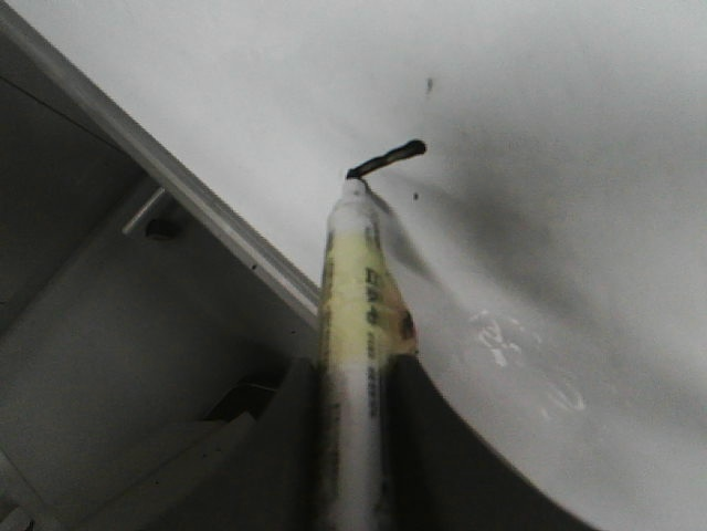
what depth is the point at (462, 251) at
Answer: 15.1 cm.
Is the point at (628, 446) at a shallower depth than the point at (144, 424)? (yes/no)
Answer: Yes.
Figure out whether the point at (675, 293) or the point at (636, 438) is nearer the camera.
Answer: The point at (675, 293).
Between the point at (636, 438) and the point at (628, 446), how far is it?
Answer: 0.5 cm.
Estimate how far from the lens the point at (292, 228) is.
Answer: 19.8 cm.
What depth does the camera see the point at (509, 397) at?
Answer: 16.6 cm.
how far between the point at (292, 228) and the point at (675, 293)
Answer: 12.4 cm.
